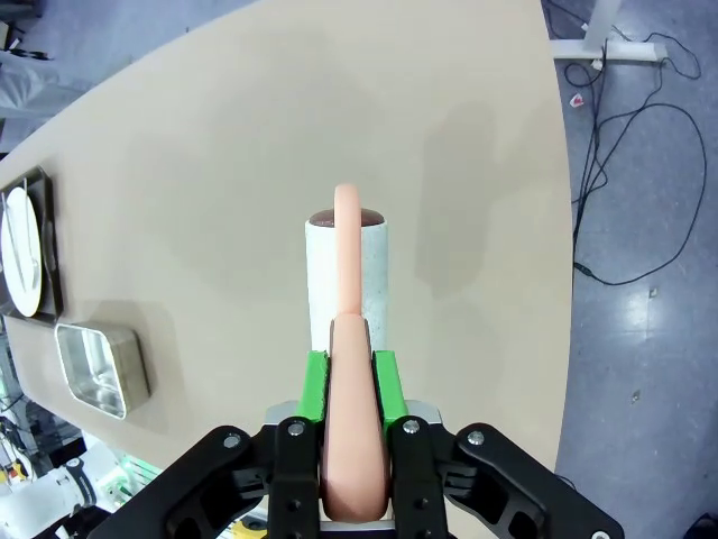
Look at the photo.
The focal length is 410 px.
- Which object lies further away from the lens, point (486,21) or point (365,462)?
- I think point (486,21).
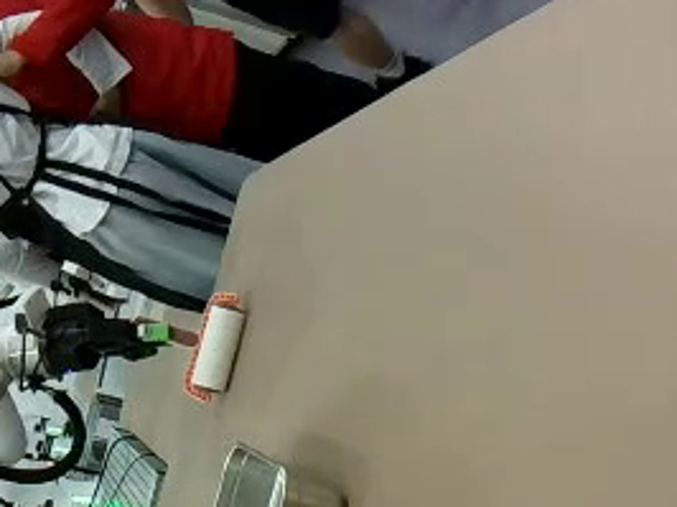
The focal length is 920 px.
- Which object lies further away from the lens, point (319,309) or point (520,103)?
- I think point (319,309).
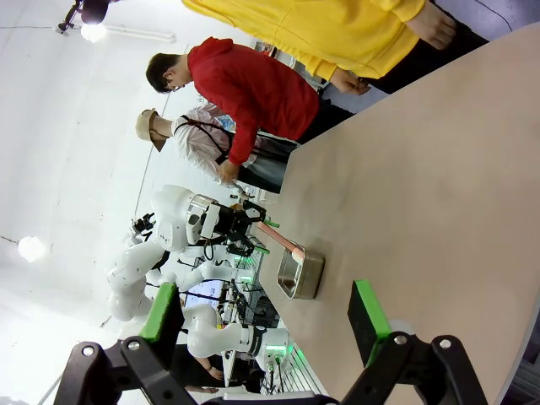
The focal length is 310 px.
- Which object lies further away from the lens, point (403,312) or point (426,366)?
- I think point (403,312).
